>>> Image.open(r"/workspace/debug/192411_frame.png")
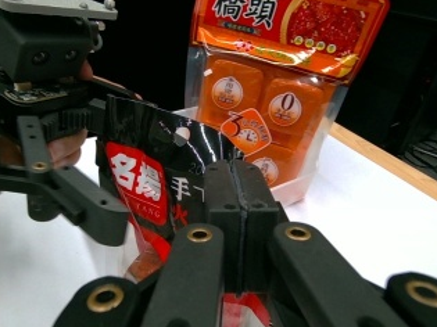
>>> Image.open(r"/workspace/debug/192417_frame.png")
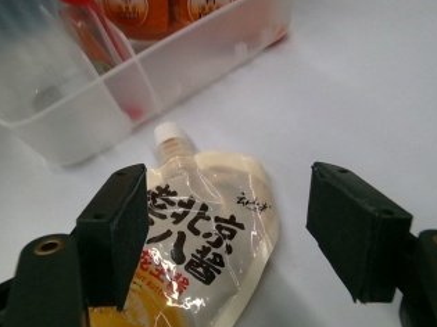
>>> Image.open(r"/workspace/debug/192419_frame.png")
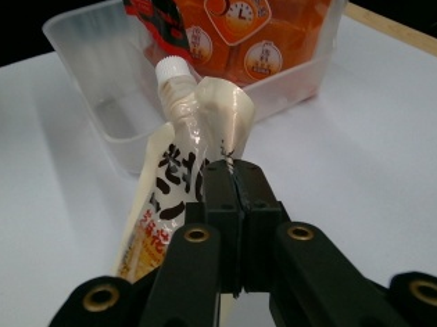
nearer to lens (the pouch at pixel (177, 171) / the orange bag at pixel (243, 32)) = pouch
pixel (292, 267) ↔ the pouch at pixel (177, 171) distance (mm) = 84
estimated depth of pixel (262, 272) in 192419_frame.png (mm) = 80
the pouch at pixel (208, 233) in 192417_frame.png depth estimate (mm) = 144
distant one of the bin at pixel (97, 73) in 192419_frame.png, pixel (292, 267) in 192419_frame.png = bin at pixel (97, 73) in 192419_frame.png
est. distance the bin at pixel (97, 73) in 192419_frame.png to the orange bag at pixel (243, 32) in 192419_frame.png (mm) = 151
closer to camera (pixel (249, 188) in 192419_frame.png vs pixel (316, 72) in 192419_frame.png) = pixel (249, 188) in 192419_frame.png
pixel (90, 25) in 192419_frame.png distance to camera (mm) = 272
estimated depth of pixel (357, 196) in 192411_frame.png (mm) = 406
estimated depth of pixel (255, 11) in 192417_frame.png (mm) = 207
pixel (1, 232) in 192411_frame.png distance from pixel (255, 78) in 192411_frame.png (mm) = 331
